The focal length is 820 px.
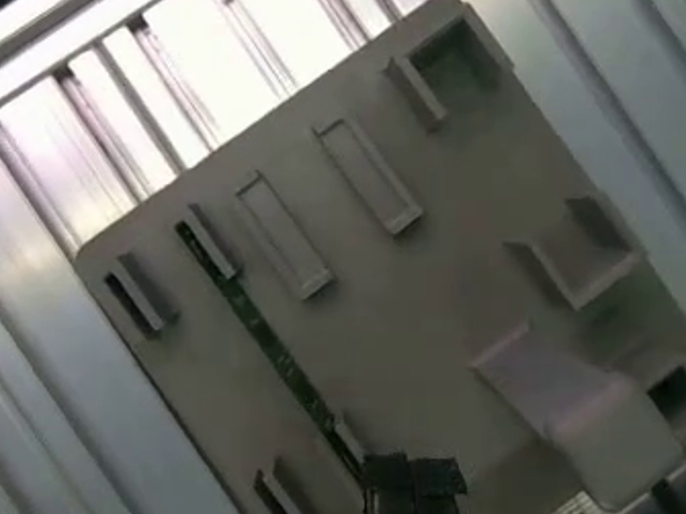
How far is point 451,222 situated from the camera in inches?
14.04

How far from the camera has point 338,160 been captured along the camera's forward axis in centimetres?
34.6

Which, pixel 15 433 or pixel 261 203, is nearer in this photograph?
pixel 261 203

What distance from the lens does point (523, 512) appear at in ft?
1.209

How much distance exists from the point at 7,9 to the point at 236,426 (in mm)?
212

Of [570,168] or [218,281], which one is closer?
[218,281]

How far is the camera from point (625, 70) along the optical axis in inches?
14.27

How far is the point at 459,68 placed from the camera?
0.353 m

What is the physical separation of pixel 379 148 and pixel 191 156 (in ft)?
0.277

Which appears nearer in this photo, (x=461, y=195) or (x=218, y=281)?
(x=218, y=281)

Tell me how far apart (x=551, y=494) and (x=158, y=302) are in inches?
7.56

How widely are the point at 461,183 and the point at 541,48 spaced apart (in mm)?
73

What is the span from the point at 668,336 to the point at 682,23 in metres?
0.143

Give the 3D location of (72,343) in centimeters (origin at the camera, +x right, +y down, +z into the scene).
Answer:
(-12.0, 3.8, 36.7)

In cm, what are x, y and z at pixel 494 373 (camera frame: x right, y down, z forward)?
(6.2, 4.7, 33.9)

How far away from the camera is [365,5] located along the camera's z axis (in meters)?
0.359

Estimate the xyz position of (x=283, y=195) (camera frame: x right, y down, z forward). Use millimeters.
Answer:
(-26, -27, 353)

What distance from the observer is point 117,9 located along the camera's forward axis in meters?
0.357

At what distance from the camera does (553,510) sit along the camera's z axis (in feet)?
1.211

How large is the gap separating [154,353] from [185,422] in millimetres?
34

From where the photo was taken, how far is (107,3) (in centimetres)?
35.6
